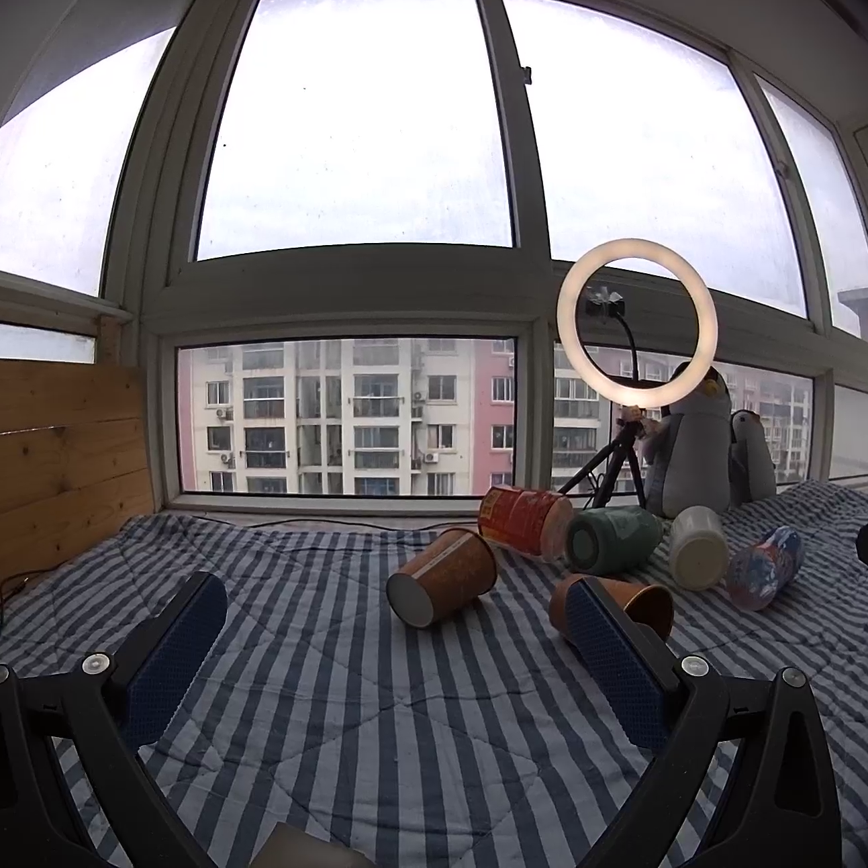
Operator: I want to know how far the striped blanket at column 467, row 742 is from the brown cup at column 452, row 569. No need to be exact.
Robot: 16 centimeters
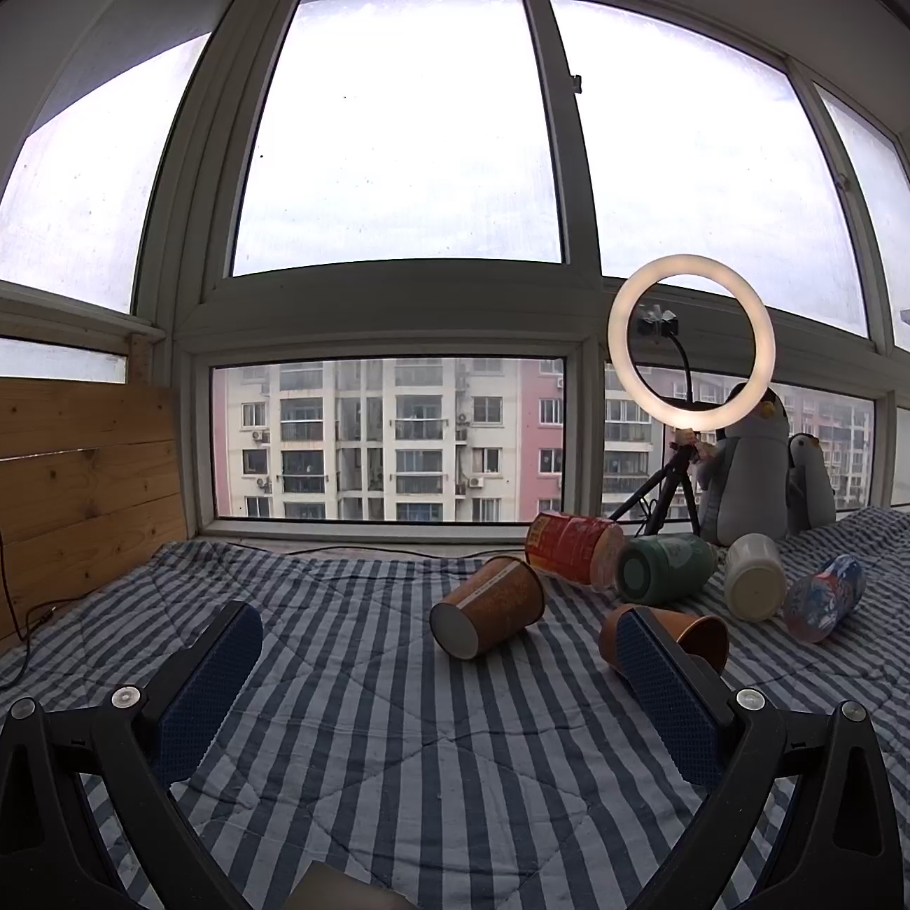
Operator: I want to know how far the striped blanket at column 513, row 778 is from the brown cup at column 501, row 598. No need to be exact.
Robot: 16 centimeters
